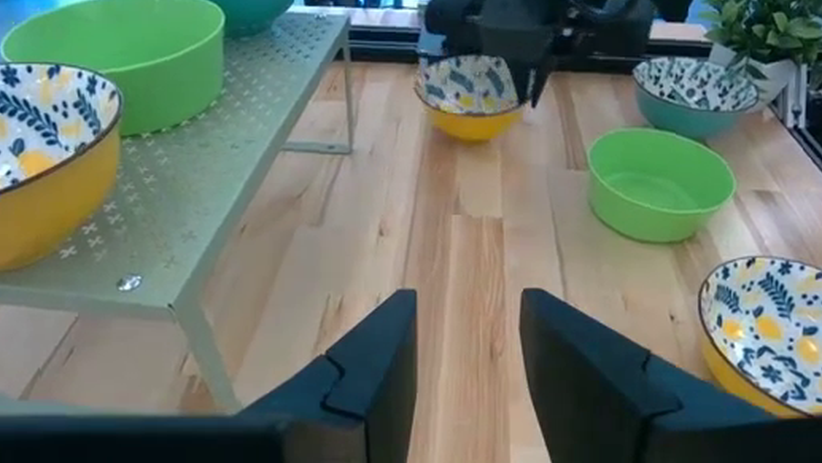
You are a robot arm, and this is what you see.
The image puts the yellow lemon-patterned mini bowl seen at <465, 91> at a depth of 0.546 m.
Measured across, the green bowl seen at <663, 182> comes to 0.115 m.
